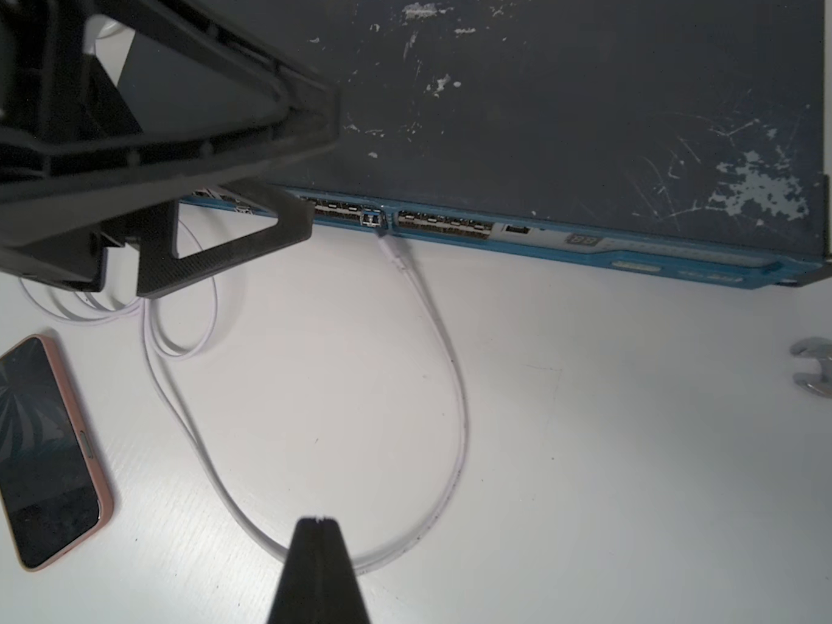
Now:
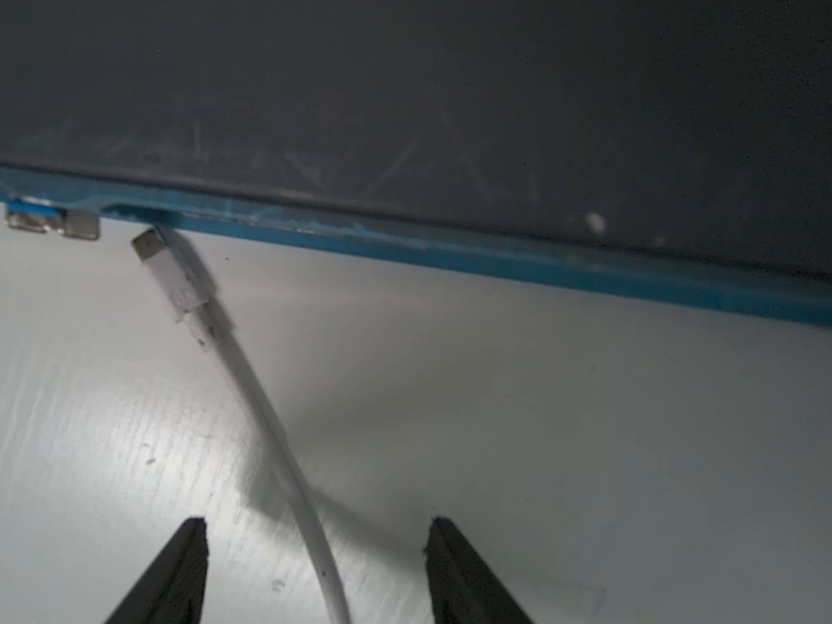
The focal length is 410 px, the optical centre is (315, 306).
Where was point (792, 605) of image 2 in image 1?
[640, 366]
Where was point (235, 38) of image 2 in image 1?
[452, 164]
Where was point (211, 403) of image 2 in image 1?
[406, 294]
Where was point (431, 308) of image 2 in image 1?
[496, 259]
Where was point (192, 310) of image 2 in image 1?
[400, 258]
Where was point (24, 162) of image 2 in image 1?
[388, 189]
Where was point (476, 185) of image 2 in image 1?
[514, 197]
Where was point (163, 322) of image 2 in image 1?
[387, 263]
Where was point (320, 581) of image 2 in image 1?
[450, 366]
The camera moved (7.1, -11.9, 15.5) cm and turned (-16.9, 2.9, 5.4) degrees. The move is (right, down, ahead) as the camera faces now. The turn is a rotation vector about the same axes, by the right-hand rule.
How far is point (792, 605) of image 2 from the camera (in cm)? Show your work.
Match in image 1: (640, 366)
Lens distortion: small, but non-square pixels can throw off triangulation
Estimated depth ≈ 9.1 cm
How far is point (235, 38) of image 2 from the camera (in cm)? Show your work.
Match in image 1: (452, 164)
Lens distortion: small, but non-square pixels can throw off triangulation
Estimated depth ≈ 6.0 cm
